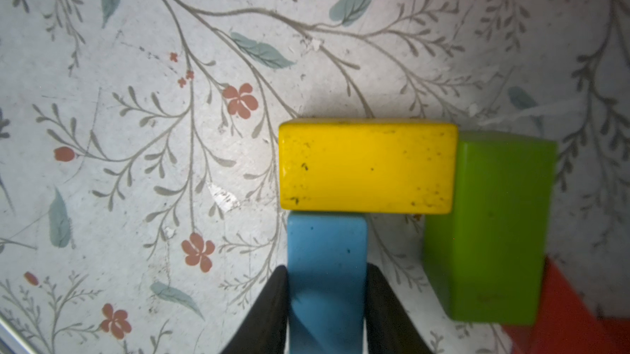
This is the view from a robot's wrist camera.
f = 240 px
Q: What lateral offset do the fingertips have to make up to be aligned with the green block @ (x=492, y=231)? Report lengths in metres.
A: right by 0.053 metres
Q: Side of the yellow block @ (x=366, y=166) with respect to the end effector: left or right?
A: right
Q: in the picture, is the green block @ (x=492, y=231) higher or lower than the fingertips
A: higher
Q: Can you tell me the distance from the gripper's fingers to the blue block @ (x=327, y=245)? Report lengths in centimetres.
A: 2.2 centimetres
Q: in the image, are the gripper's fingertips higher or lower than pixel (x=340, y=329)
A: higher
